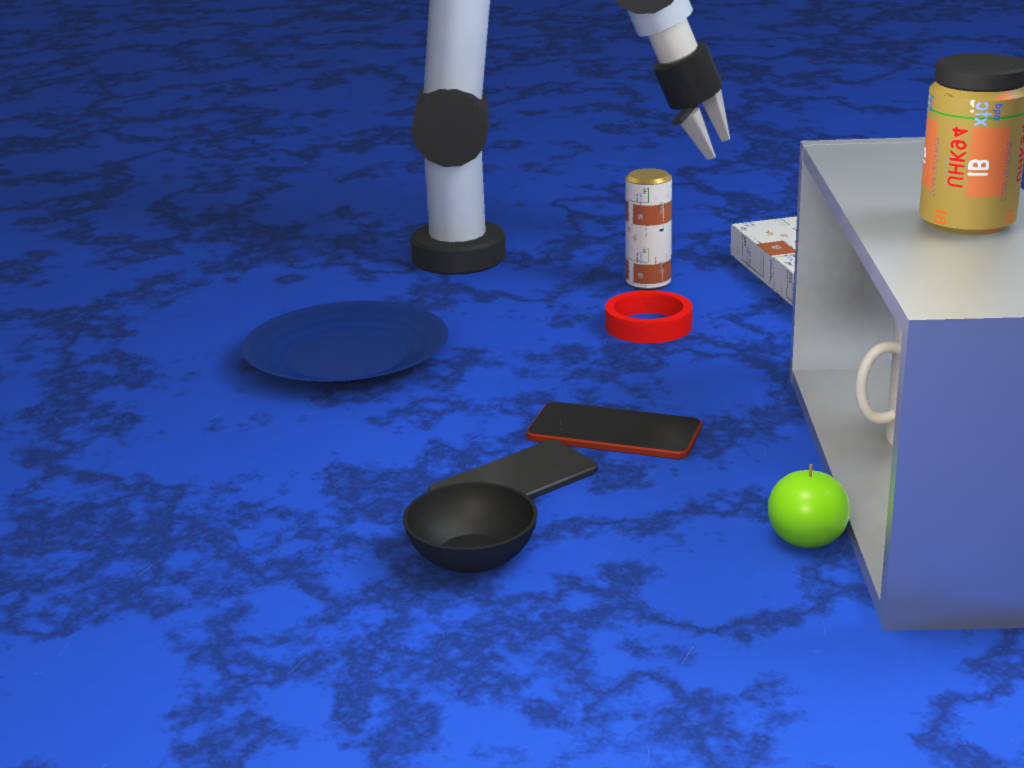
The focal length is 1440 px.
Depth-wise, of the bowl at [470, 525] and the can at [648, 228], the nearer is the bowl.
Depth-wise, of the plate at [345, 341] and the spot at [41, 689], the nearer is the spot at [41, 689].
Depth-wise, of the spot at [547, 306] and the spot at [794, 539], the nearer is the spot at [794, 539].
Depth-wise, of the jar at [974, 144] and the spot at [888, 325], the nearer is the jar at [974, 144].
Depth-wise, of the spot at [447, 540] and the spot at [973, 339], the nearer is the spot at [973, 339].
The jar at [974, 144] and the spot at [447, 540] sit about 510 millimetres from each other.
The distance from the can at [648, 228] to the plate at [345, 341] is 371 millimetres.
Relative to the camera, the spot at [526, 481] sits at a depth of 1254 millimetres.
